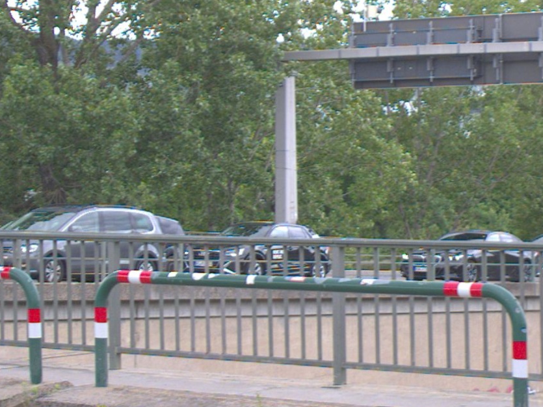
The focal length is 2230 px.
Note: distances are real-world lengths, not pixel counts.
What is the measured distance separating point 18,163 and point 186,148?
589 centimetres

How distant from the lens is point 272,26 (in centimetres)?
6515

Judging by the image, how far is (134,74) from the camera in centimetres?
6816

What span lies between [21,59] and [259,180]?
1100 centimetres

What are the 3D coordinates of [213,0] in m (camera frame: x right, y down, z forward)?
(-1.63, -5.68, 62.69)

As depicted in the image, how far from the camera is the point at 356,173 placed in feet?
251

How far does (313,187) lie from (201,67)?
5479 mm

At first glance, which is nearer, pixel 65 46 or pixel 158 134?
pixel 158 134

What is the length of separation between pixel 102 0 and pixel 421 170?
60.0ft

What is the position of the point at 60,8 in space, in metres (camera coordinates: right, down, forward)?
(-6.00, -5.51, 63.22)

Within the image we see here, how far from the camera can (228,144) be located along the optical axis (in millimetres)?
65920

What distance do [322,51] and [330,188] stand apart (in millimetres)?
4755

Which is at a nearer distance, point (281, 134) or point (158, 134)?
point (158, 134)

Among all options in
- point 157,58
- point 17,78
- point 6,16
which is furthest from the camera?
point 157,58

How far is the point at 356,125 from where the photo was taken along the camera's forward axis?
248 ft

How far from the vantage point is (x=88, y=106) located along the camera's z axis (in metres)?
60.6

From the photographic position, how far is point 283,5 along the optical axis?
64448 mm

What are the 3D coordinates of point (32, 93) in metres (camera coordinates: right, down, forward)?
(-6.47, -2.95, 60.40)

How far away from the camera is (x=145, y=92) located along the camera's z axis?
208 ft

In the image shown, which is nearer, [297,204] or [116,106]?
[116,106]

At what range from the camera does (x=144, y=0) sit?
202 ft

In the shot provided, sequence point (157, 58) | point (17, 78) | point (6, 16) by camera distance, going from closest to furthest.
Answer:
1. point (6, 16)
2. point (17, 78)
3. point (157, 58)

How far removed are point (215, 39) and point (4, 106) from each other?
21.0 feet
